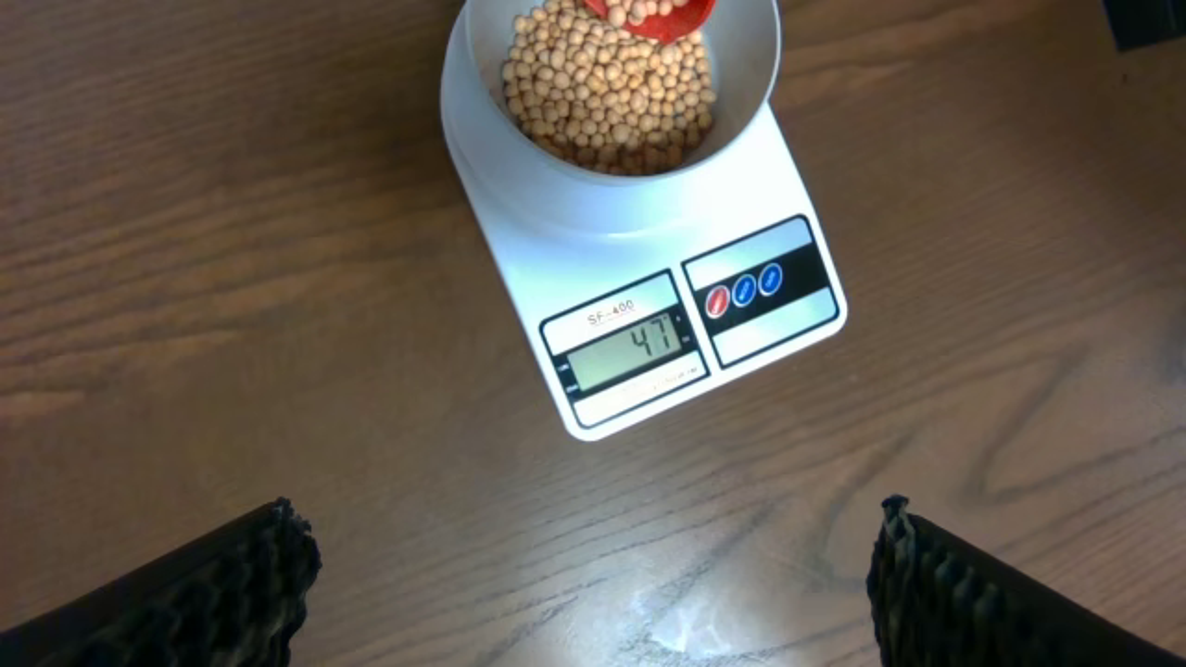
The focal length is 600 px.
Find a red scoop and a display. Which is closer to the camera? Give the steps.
Red scoop: pixel (664, 28), depth ≈ 22.0 cm
Display: pixel (643, 341), depth ≈ 28.6 cm
Comparison: 22.0 < 28.6
Closer: red scoop
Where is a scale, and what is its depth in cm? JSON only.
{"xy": [669, 271], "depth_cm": 28.5}
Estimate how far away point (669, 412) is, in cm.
30.3
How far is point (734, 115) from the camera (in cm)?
24.8
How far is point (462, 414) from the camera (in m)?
0.29
